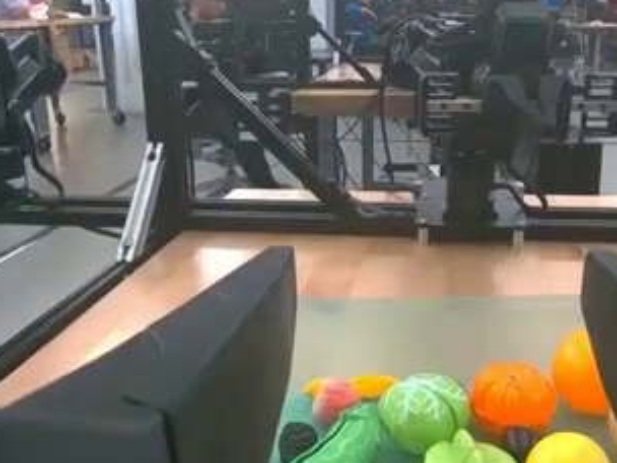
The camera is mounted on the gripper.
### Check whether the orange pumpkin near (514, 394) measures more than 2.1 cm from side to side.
yep

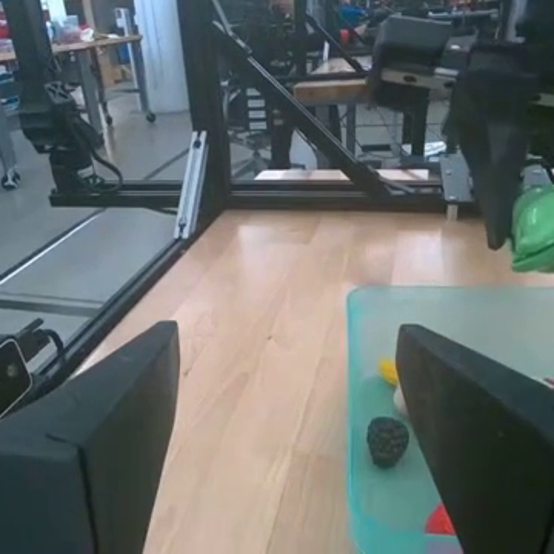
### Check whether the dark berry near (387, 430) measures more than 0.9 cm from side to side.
yep

